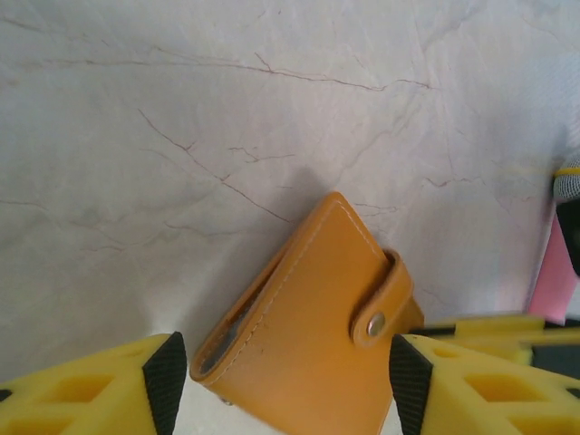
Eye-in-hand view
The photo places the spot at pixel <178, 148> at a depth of 10.0 cm.
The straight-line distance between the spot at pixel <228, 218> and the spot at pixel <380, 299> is 6.9 cm.
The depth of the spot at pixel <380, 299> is 13.9 cm.
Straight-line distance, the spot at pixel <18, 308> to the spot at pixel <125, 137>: 4.7 cm.
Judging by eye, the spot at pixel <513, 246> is 27.6 cm from the camera.
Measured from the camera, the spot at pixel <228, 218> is 11.3 cm away.
